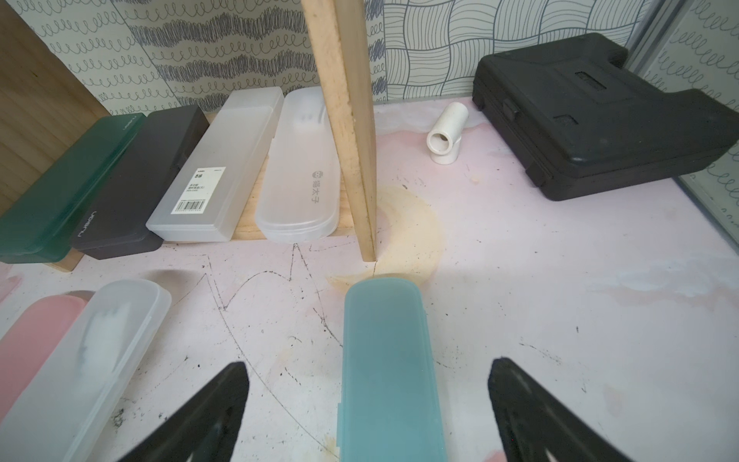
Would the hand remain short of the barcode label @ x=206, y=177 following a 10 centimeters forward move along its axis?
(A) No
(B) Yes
B
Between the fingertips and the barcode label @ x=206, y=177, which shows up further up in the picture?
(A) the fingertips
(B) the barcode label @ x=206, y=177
B
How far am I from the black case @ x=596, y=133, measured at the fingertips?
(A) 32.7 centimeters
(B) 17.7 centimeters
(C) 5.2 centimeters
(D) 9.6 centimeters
A
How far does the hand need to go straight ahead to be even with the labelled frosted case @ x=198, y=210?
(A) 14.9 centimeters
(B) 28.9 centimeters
A
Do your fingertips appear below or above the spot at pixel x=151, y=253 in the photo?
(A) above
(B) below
B
